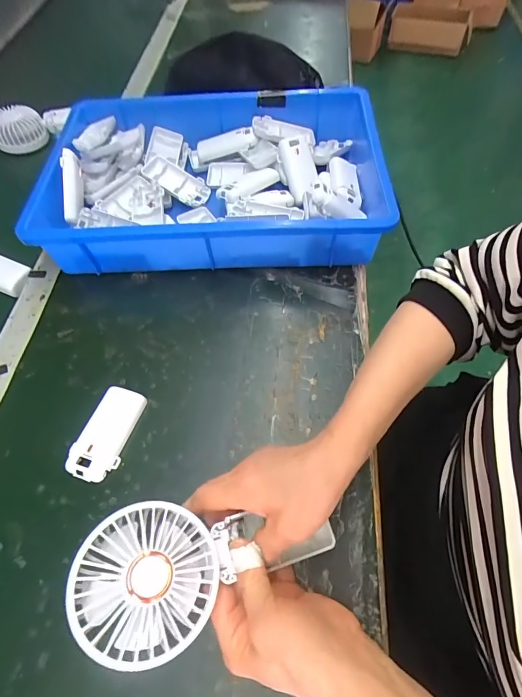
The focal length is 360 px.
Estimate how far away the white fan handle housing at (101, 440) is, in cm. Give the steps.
Edges: (128, 389), (83, 480)
True size ≈ 10.1 cm
Apparent size = sqrt((128 - 83)^2 + (480 - 389)^2) = 102 px
Distance from the camera = focal length * true size / apparent size = 360 * 10.1 / 102 = 35.6 cm
